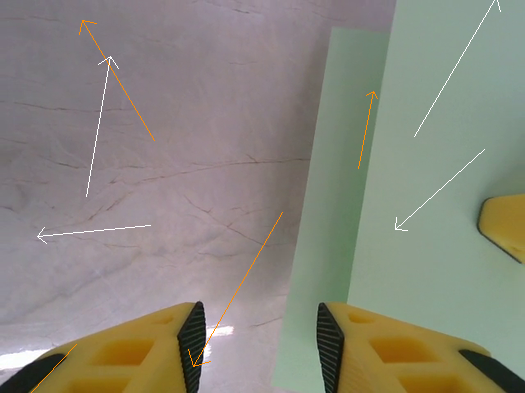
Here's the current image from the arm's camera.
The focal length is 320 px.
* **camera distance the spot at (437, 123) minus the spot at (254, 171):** -4.6 centimeters
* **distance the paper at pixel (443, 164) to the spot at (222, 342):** 14.7 centimeters
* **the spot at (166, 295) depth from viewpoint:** 16.4 centimeters
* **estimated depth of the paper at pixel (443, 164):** 13.5 centimeters
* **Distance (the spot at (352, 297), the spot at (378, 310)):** 1.2 centimeters
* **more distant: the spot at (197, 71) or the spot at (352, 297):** the spot at (197, 71)
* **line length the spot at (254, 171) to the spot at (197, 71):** 6.0 centimeters
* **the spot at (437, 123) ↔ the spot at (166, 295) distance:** 15.1 centimeters
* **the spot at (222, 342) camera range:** 18.5 centimeters
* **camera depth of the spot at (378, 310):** 12.9 centimeters
